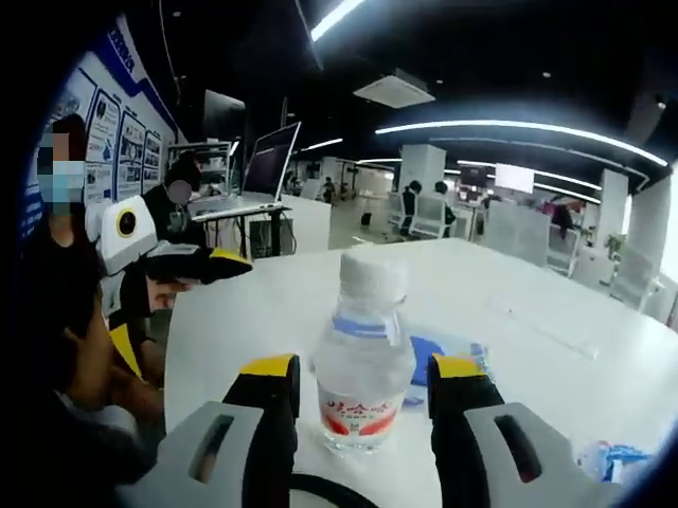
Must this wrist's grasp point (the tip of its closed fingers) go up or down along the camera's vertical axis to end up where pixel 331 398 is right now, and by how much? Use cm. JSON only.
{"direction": "down", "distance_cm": 1.9}

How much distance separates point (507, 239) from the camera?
1210 mm

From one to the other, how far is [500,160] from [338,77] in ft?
11.778

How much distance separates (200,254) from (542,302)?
2.494ft

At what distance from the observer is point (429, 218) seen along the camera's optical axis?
9.117 feet

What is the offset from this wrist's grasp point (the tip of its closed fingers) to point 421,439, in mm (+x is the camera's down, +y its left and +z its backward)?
(121, -49, -30)

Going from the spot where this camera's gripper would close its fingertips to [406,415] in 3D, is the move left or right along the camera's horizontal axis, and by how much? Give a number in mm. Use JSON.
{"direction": "right", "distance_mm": 38}

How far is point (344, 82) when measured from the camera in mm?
2743

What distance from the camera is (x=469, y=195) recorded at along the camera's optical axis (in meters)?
3.362

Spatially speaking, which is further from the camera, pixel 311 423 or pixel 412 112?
pixel 412 112

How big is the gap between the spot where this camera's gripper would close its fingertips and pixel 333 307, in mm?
274

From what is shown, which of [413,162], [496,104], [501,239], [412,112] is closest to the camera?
[501,239]

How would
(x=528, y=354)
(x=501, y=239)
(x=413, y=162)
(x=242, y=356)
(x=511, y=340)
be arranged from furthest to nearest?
(x=413, y=162) > (x=501, y=239) > (x=511, y=340) > (x=528, y=354) > (x=242, y=356)

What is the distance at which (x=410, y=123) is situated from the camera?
389.6 centimetres

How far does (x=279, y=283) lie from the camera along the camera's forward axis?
45.8 centimetres

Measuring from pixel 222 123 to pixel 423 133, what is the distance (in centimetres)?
449.1

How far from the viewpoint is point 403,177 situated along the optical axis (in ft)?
15.811

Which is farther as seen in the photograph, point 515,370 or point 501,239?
point 501,239

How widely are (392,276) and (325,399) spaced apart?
78mm

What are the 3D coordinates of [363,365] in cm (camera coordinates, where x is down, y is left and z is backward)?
(5.2, -0.3, -9.9)

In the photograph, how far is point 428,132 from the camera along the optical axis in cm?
427.8

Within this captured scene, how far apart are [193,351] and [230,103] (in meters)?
1.608

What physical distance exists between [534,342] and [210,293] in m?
0.632

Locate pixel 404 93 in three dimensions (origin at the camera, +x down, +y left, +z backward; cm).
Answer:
(-246.6, -68.2, -265.2)

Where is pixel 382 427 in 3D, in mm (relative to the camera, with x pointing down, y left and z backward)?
(108, -15, -113)

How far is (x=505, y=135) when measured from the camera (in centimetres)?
333.3

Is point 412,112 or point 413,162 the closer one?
point 412,112
